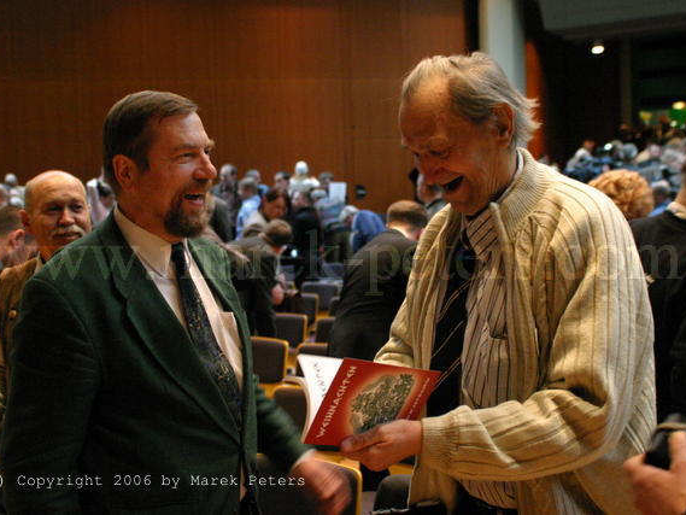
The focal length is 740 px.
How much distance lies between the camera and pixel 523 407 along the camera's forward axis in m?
1.48

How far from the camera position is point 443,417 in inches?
60.3

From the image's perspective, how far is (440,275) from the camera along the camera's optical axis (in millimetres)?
1843

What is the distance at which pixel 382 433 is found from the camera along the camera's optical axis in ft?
5.06

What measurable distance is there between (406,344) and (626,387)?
2.11 ft

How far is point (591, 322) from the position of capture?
144cm

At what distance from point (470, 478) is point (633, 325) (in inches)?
17.7

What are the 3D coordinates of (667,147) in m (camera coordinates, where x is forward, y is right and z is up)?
(11.96, 5.21, 1.76)

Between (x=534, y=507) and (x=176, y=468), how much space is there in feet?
2.54

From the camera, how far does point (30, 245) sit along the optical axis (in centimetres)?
375

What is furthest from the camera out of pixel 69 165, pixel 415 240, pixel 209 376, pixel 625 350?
pixel 69 165

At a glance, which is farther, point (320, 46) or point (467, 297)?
point (320, 46)

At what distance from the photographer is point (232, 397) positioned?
181cm

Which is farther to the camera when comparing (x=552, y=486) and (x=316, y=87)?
(x=316, y=87)

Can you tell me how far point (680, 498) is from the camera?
1156 millimetres

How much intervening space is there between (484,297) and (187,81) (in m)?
13.2

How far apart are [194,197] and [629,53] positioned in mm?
20041

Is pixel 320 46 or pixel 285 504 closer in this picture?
pixel 285 504

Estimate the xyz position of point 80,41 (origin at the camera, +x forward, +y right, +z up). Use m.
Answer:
(13.70, -4.88, 4.01)

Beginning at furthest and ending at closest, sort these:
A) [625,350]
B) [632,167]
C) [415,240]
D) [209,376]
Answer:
[632,167] > [415,240] > [209,376] > [625,350]

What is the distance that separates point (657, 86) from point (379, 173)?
32.2 ft

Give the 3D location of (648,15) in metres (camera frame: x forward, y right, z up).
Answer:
(13.68, 5.60, 4.45)

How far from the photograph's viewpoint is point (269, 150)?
1434 centimetres
